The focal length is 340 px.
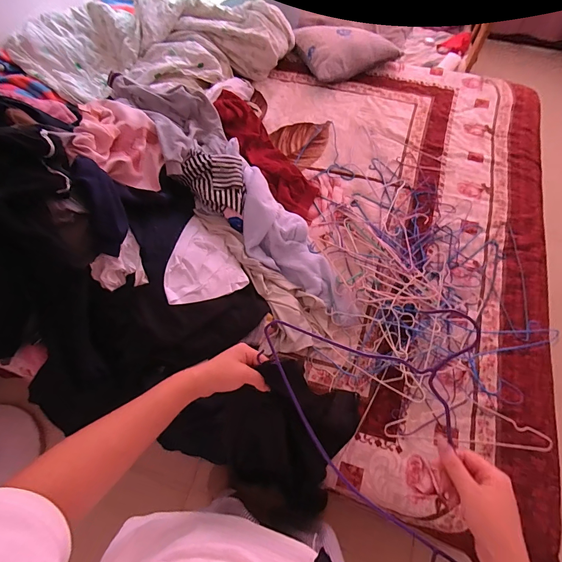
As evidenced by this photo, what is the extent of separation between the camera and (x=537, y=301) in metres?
1.066

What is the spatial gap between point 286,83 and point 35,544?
1.697 m

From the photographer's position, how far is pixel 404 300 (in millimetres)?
1009

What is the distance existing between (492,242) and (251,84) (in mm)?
1183

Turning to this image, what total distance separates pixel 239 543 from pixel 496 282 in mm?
1060

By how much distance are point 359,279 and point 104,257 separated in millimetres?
740

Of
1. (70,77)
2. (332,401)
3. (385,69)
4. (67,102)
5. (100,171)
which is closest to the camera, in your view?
(332,401)

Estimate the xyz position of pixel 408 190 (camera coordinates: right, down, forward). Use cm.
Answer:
(47.2, -33.5, 124.6)

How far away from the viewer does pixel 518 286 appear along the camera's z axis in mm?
1084

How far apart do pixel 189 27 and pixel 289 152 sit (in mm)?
694

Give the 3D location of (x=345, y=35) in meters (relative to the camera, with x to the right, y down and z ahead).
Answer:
(0.294, -1.122, 1.523)

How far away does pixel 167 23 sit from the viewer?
137.1 centimetres

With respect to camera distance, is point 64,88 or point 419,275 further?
point 64,88

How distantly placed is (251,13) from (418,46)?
92.3cm

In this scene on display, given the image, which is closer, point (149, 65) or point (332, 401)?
point (332, 401)

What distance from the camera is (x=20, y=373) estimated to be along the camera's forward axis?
99.9 centimetres

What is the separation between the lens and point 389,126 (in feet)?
4.602

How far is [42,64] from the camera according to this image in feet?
4.296

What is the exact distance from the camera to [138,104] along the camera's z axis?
1.214m

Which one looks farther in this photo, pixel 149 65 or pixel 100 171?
pixel 149 65

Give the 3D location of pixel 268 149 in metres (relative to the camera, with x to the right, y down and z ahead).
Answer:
(-0.047, -0.512, 1.300)

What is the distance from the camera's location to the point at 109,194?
900 millimetres

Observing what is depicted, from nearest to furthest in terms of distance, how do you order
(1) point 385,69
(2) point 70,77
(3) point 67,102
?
(3) point 67,102
(2) point 70,77
(1) point 385,69
